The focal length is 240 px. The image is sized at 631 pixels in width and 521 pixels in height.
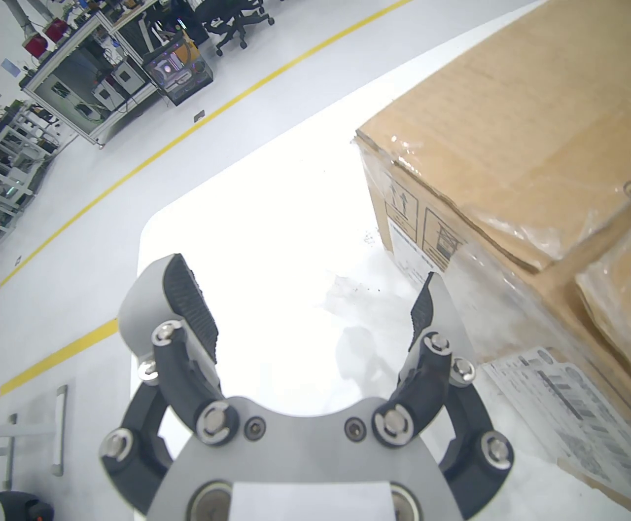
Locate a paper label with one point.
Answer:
[576, 415]

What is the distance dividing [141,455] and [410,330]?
0.759 ft

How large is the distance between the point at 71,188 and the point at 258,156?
3.48m

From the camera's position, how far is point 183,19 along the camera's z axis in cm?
265.6

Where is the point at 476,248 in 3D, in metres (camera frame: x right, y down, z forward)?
(0.072, -0.006, 0.097)

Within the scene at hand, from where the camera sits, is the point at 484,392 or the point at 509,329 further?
the point at 484,392

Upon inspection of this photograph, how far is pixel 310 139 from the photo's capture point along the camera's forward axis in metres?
0.40

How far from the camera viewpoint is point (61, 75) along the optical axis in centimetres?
220.5

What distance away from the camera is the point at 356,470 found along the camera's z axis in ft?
0.17

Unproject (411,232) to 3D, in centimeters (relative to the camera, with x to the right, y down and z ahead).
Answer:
(7.0, -2.0, 15.6)

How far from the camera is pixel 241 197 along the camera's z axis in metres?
0.41

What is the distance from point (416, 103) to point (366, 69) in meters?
1.76

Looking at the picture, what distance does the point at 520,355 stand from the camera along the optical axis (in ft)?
0.39

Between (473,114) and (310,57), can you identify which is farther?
(310,57)

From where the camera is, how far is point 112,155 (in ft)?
8.06

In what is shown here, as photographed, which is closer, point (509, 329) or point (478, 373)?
point (509, 329)

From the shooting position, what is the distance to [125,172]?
211.0cm

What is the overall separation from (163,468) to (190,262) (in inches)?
14.41
